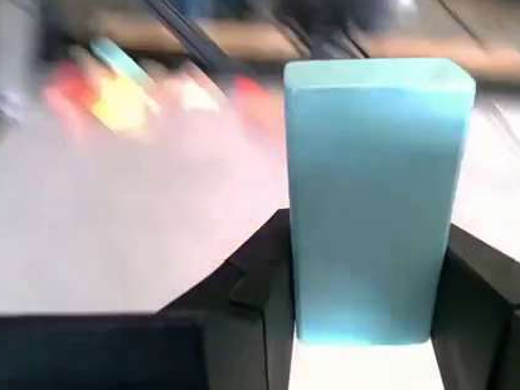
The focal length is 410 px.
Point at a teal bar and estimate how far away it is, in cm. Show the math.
Pixel: (375, 189)
Endpoints: (290, 201), (452, 201)
Size in the image = 452 - 290 = 162 px
True size: about 3.0 cm
Distance = focal length * true size / size in the image = 410 * 3.0 / 162 = 7.6 cm
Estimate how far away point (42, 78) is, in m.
0.524
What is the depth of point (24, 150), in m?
0.415
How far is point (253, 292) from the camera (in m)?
0.063
